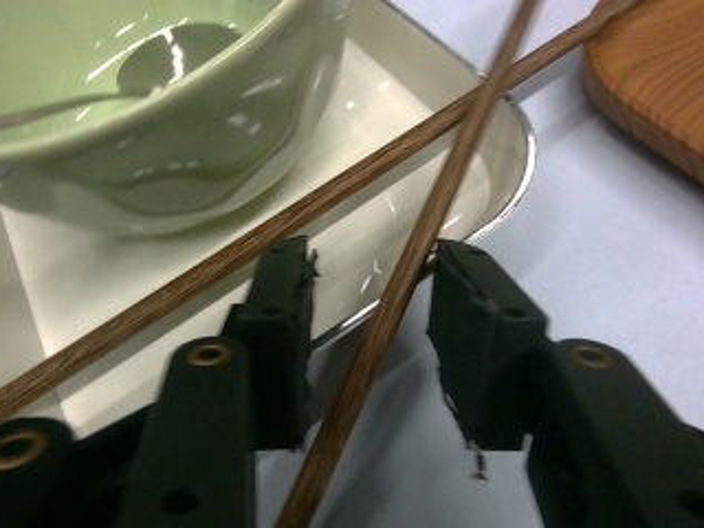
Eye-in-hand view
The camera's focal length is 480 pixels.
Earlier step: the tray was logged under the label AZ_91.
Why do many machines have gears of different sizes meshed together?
Meshing gears of different sizes changes the speed and turning force passed between shafts.
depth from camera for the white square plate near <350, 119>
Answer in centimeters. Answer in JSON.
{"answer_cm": 15.1}
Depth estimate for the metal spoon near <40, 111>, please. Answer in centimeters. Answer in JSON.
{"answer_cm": 13.5}
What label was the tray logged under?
The label AZ_91
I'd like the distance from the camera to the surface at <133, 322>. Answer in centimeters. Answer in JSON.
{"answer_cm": 10.9}
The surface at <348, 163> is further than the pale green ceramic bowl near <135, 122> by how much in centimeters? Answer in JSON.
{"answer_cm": 6.9}
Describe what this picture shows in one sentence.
A black gripper is positioned around one of two crossed wooden chopsticks, near a pale green bowl with a spoon in it on a white tray.
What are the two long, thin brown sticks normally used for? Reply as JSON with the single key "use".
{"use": "picking up and eating food"}
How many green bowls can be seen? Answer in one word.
One
